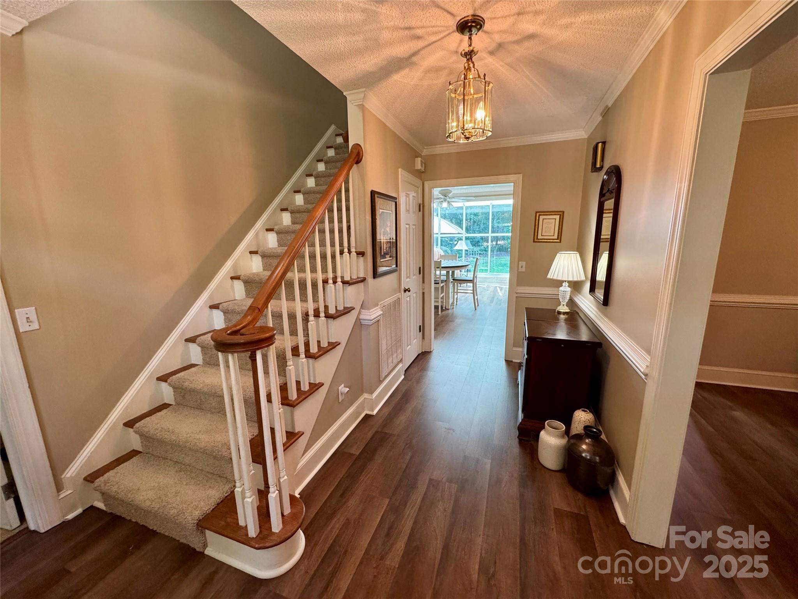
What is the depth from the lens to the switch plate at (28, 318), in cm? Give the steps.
Opposite edges: (24, 307), (30, 331)
Physical size across the view ~ 12.3 cm
Size in the image = sqrt((30 - 24)**2 + (331 - 307)**2) = 25 px
Focal length ~ 320 px
Depth = focal length * physical size / size in the image = 320 * 12.3 / 25 = 157.4 cm
